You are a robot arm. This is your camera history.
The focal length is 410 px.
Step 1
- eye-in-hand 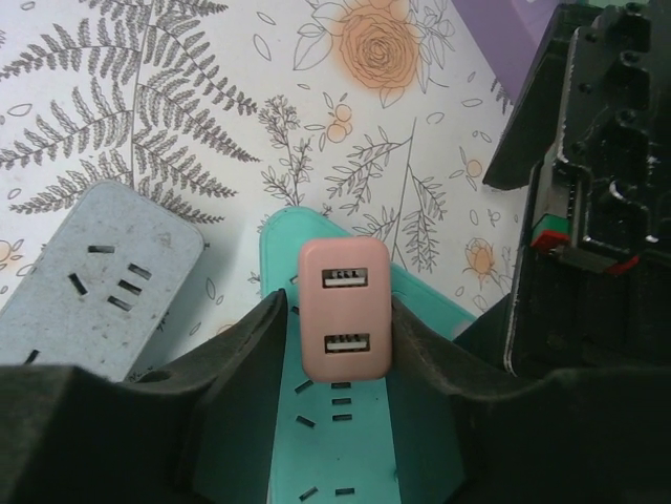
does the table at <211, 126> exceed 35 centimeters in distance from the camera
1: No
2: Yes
1
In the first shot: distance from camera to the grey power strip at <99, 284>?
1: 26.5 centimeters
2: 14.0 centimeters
2
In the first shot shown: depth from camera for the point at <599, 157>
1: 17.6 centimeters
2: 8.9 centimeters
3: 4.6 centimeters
2
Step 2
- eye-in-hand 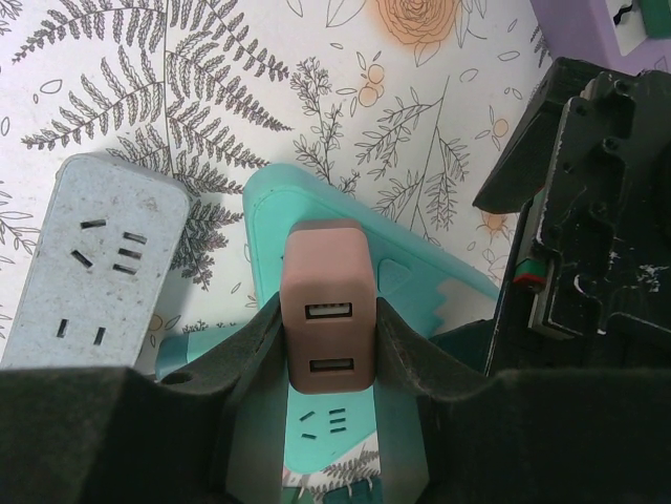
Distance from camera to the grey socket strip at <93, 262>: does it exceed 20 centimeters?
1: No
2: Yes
1
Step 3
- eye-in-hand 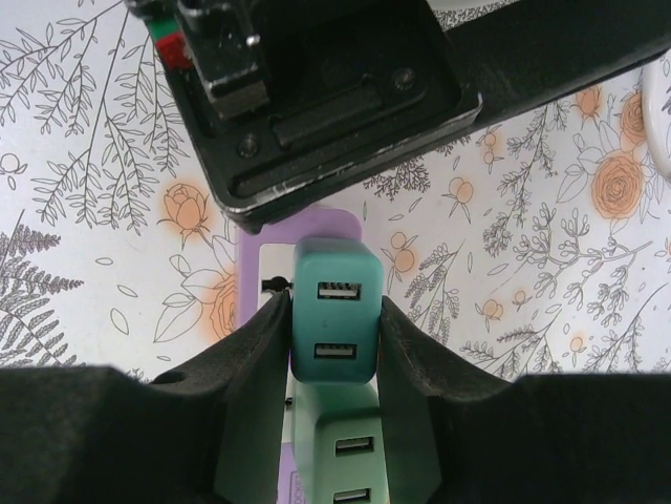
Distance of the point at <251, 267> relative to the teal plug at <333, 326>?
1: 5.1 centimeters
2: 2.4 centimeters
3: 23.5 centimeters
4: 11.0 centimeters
1
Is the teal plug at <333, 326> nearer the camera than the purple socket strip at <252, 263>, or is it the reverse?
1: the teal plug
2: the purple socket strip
1
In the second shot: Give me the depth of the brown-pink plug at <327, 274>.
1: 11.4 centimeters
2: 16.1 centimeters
1
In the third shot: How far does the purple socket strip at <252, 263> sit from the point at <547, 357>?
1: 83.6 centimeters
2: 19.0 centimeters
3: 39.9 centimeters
2
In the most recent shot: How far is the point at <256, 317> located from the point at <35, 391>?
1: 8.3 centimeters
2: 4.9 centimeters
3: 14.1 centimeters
1
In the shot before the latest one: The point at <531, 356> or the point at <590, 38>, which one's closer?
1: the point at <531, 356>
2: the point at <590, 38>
1
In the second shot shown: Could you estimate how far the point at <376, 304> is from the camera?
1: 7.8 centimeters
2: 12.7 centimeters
2
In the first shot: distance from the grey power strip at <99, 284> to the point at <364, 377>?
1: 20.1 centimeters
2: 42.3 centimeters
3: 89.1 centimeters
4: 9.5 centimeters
4
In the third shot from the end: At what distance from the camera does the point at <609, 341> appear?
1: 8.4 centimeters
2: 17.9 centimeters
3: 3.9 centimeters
1
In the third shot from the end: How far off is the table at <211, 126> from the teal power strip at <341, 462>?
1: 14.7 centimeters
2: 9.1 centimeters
1
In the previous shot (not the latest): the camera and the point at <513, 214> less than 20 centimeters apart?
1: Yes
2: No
2
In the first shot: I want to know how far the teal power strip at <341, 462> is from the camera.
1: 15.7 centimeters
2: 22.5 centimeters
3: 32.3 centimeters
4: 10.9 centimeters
1
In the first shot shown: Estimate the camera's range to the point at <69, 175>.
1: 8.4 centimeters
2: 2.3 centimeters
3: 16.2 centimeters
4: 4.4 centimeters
3
